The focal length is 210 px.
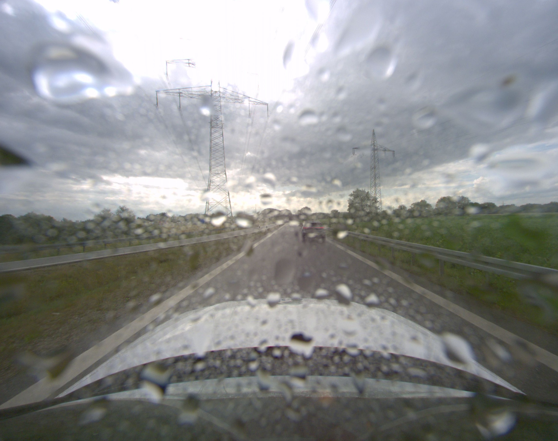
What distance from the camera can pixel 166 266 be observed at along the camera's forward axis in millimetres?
7837

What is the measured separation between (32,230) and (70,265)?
74932mm

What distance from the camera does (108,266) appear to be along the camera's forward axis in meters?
7.75

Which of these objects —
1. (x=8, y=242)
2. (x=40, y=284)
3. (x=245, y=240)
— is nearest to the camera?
(x=40, y=284)

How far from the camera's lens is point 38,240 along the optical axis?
181 ft

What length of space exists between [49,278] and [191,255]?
5058 mm

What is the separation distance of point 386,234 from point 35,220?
84.7 m

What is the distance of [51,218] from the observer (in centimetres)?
5936

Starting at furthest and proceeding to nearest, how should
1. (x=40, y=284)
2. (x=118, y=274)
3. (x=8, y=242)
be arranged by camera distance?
(x=8, y=242) > (x=118, y=274) > (x=40, y=284)

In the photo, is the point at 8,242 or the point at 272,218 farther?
the point at 8,242

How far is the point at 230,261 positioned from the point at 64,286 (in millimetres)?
4514

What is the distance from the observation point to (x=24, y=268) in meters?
7.35

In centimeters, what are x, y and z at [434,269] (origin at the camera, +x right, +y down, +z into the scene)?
(459, 150, 634)

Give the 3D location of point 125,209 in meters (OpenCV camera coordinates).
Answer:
(-49.59, -3.07, 65.83)

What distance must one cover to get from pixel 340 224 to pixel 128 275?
25.6m

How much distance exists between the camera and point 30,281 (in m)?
5.88

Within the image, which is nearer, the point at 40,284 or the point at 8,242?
the point at 40,284

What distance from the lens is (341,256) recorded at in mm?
8827

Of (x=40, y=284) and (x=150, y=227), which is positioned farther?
(x=150, y=227)

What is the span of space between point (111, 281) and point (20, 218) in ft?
265

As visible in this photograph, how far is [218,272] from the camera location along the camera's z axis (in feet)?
20.5

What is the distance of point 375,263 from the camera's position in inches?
287

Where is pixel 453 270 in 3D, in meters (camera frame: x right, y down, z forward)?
(4.66, 1.39, 5.71)
